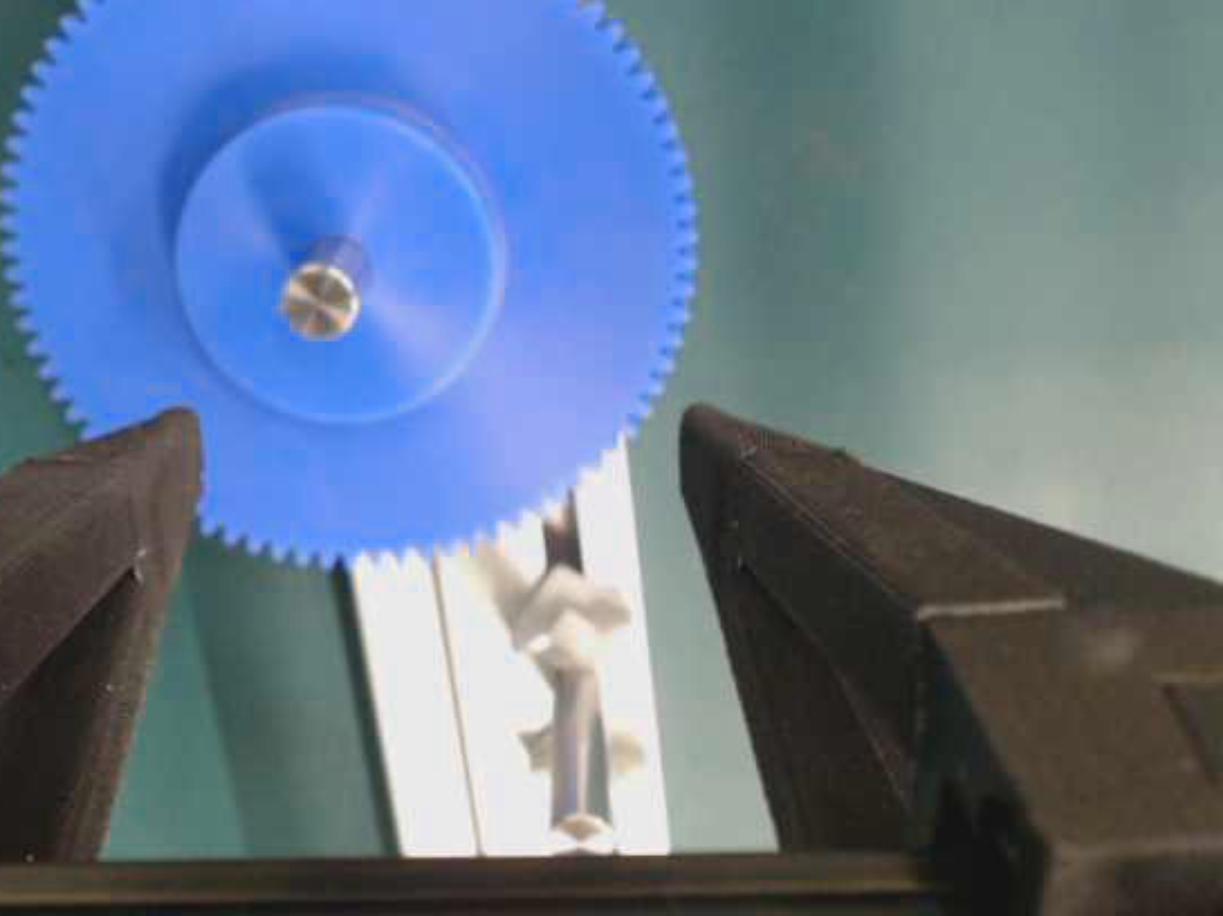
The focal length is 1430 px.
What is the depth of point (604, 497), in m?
0.281
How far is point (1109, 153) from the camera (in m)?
0.284
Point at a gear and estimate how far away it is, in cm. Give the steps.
Position in the image: (463, 108)
Edge pixels: (69, 13), (628, 432)
Apparent size = sqrt((628 - 69)^2 + (432 - 13)^2) = 699 px
True size ≈ 11.7 cm
Depth = focal length * true size / apparent size = 1430 * 11.7 / 699 = 23.9 cm
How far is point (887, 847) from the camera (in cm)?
12.2
